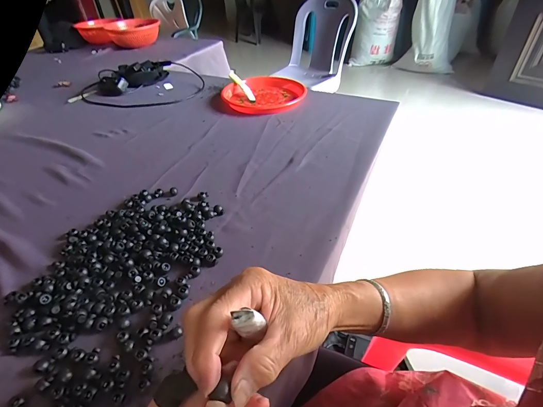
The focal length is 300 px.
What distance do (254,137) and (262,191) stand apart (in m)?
0.17

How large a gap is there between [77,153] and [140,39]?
0.86 m

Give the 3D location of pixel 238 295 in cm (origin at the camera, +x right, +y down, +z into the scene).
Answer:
(-2.3, 6.3, 20.7)

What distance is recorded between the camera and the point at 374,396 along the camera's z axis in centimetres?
38.3

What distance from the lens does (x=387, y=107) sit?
90.5cm

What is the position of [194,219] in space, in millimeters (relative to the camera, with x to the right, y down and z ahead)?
(-126, 26, 496)

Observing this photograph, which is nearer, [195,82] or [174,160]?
[174,160]

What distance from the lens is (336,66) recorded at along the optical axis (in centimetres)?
150.6

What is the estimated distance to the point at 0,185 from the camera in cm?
59.1

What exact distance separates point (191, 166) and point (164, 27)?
140.5cm

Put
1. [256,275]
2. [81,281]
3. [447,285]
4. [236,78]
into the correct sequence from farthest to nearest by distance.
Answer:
[236,78] → [81,281] → [447,285] → [256,275]

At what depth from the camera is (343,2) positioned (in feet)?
3.71

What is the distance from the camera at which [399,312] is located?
29.6 centimetres

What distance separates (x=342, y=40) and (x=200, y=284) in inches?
48.40

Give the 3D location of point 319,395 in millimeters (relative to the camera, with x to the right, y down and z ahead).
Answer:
(63, 251, 396)

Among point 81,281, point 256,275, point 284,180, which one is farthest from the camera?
point 284,180

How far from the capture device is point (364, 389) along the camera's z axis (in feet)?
1.29

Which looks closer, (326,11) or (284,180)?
(284,180)

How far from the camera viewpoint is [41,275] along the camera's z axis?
0.42 meters

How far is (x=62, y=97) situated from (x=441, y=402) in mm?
1181

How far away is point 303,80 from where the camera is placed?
5.148ft

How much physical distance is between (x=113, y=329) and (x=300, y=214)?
12.67 inches

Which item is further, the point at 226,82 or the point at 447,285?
the point at 226,82
